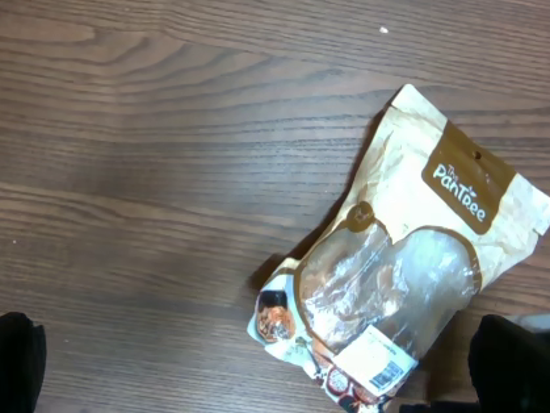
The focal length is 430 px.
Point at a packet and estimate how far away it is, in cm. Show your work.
Position in the image: (444, 217)
Edge pixels: (309, 373), (483, 149)
Apparent size = √((483 − 309)² + (373 − 149)²) = 284 px
True size ≈ 21.3 cm
Distance = focal length × true size ÷ apparent size = 430 × 21.3 ÷ 284 = 32.2 cm
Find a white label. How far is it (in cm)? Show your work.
Position in the image: (377, 363)
Edge pixels: (358, 381), (392, 341)
Apparent size = √((392 − 358)² + (381 − 341)²) = 52 px
True size ≈ 3.8 cm
Distance = focal length × true size ÷ apparent size = 430 × 3.8 ÷ 52 = 31.4 cm
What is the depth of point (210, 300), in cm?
32.8
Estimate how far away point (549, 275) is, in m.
0.344
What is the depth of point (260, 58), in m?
0.327
